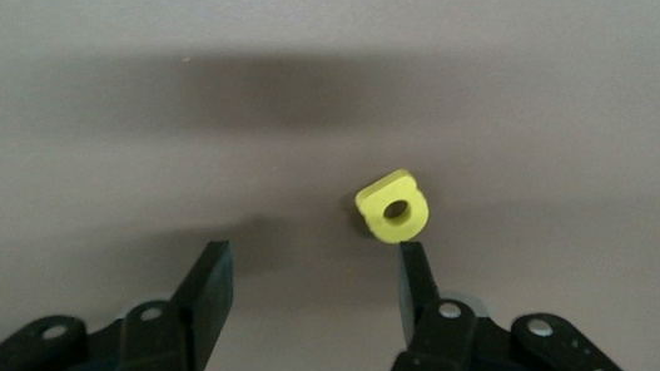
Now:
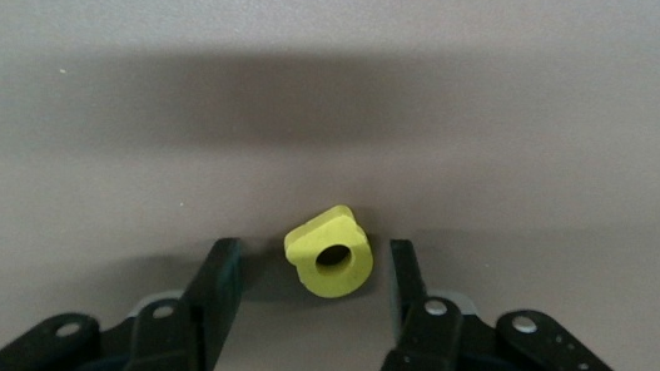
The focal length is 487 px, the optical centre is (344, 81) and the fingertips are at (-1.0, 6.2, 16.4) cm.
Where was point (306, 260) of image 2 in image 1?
[375, 213]
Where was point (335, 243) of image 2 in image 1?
[398, 199]
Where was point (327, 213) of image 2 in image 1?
[392, 175]
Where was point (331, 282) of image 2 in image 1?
[395, 230]
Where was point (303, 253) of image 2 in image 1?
[373, 207]
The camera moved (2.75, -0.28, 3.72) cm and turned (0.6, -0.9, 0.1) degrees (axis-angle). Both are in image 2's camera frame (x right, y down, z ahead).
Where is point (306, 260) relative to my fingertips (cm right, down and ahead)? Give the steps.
In image 1: (375, 213)
Lens distortion: small
Corrected for the turn = (375, 213) rotated by (-0.6, 0.9, -0.1) degrees = (383, 219)
Shift in x = 383 − 306 = 77 px
Pixels from centre = 383 − 344 = 39 px
Depth = (focal length × move right − pixels from centre × move ahead) / shift = (487 × 2.75 − 39 × 3.72) / 77 = (1339.25 − 145.08) / 77 = 1194.17 / 77 = 15.5 cm
Right of the camera = (x − centre x) × depth / focal length = (306 − 344) × 15.5 / 487 = -1.2 cm
Down from the camera = (y − centre y) × depth / focal length = (260 − 81) × 15.5 / 487 = 5.7 cm
Offset = (right, down, depth) − fingertips = (-1.2, 5.7, 15.5) − (-1.0, 6.2, 16.4) = (-0.2, -0.5, -0.9) cm
Between the fingers? yes
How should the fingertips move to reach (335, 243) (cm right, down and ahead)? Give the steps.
In image 1: (398, 199)
Lens distortion: small
Corrected for the turn = (398, 199) rotated by (-0.6, 0.9, -0.1) degrees = (406, 205)
Shift in x = 406 − 335 = 71 px
Pixels from centre = 406 − 344 = 62 px
Depth = (focal length × move right − pixels from centre × move ahead) / shift = (487 × 2.75 − 62 × 3.72) / 71 = (1339.25 − 230.64) / 71 = 1108.61 / 71 = 15.6 cm
Right of the camera = (x − centre x) × depth / focal length = (335 − 344) × 15.6 / 487 = -0.3 cm
Down from the camera = (y − centre y) × depth / focal length = (243 − 81) × 15.6 / 487 = 5.2 cm
Offset = (right, down, depth) − fingertips = (-0.3, 5.2, 15.6) − (-1.0, 6.2, 16.4) = (0.7, -1.0, -0.8) cm
Between the fingers? maybe
